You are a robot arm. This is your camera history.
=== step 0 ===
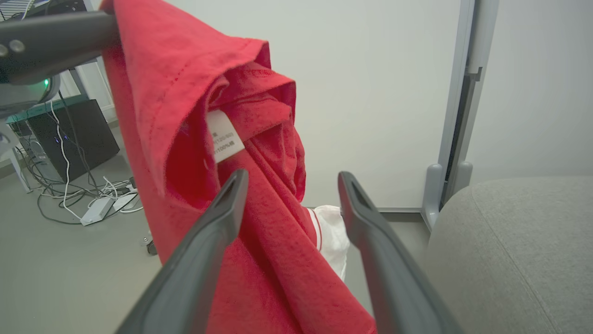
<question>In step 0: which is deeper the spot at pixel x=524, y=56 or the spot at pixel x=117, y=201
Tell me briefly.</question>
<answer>I'd go with the spot at pixel x=117, y=201.</answer>
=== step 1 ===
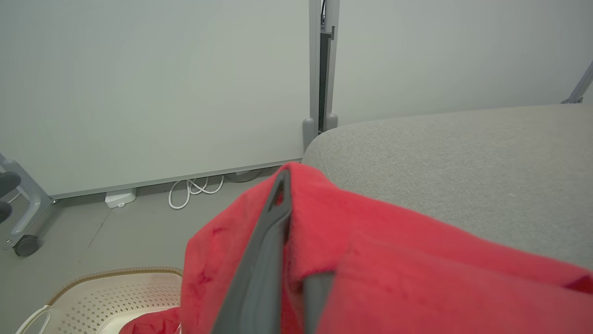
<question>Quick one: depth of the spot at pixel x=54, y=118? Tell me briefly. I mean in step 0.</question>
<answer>Roughly 131.5 centimetres.</answer>
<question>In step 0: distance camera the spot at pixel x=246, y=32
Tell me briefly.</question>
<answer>Roughly 57.4 centimetres.</answer>
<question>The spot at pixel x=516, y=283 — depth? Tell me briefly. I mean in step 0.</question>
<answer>Approximately 24.3 centimetres.</answer>
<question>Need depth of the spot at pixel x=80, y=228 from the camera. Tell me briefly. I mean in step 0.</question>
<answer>100.5 centimetres.</answer>
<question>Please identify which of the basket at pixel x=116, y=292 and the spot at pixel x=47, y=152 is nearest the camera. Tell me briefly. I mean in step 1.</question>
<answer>I'd say the basket at pixel x=116, y=292.</answer>
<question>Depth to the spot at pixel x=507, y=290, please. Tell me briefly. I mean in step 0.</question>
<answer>It's 24.5 centimetres away.</answer>
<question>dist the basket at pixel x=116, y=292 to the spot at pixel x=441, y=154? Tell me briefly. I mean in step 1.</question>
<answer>Close to 69.4 centimetres.</answer>
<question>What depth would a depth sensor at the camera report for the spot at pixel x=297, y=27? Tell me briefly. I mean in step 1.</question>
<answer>Roughly 57.5 centimetres.</answer>
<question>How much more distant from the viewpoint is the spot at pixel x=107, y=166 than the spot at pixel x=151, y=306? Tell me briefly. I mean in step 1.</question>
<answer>Close to 21.9 centimetres.</answer>
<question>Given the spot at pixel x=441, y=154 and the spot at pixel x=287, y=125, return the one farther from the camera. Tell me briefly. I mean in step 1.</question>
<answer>The spot at pixel x=287, y=125 lies farther out.</answer>
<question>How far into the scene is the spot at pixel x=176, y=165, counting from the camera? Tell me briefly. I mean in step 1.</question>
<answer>Approximately 76.4 centimetres.</answer>
